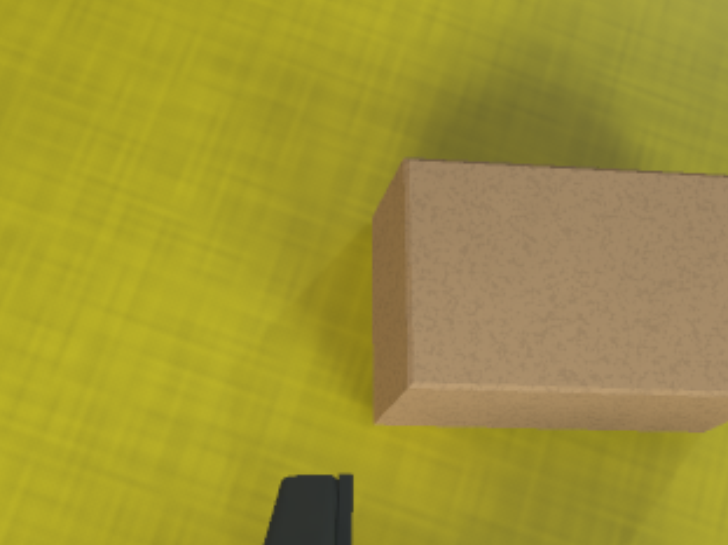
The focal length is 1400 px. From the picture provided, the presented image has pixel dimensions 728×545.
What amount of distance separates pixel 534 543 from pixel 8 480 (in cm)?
9.5

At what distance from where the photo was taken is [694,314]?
0.240 meters

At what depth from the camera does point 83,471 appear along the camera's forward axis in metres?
0.250

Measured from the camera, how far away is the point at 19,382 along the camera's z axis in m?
0.252

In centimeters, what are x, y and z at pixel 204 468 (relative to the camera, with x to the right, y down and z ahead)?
(-2.8, 3.5, 25.3)

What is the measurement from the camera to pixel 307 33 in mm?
281

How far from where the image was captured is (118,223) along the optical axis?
26.3 cm

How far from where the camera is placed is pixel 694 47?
0.967 feet

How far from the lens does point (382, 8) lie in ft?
0.936

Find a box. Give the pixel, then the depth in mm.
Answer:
(567, 298), 237 mm

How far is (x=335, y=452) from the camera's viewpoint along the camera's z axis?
0.846 ft

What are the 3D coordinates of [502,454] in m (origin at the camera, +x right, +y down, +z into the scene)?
(0.026, 0.034, 0.263)
